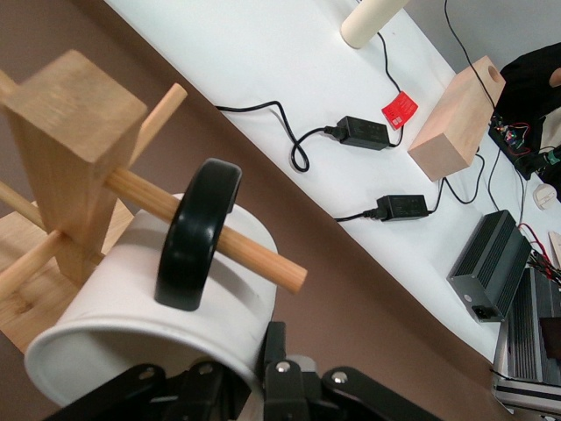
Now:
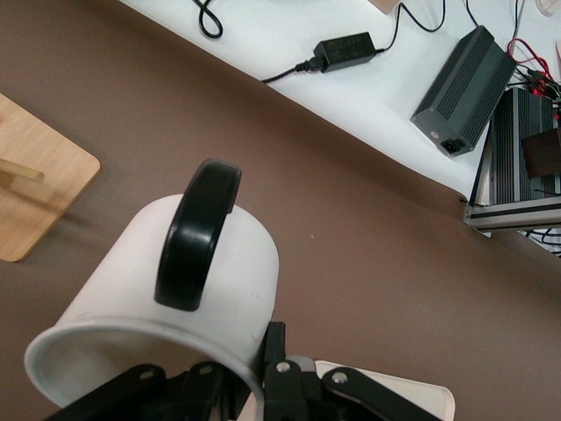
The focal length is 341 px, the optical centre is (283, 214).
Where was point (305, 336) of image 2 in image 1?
out of view
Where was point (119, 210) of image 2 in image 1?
hidden
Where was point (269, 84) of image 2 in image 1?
[339, 223]
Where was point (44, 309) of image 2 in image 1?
out of view
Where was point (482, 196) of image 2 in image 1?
[502, 364]
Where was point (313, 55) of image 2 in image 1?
[376, 205]
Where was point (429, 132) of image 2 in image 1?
[462, 294]
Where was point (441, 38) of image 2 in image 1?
[470, 210]
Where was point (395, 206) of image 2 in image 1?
[433, 365]
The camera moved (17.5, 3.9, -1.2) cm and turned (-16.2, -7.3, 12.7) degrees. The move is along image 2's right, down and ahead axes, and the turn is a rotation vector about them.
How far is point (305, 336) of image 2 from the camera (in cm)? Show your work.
In image 1: out of view, so can't triangulate
Depth by eye ~ 52.5 cm
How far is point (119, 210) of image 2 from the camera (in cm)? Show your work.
In image 1: hidden, so can't triangulate
Depth by eye ~ 45.5 cm
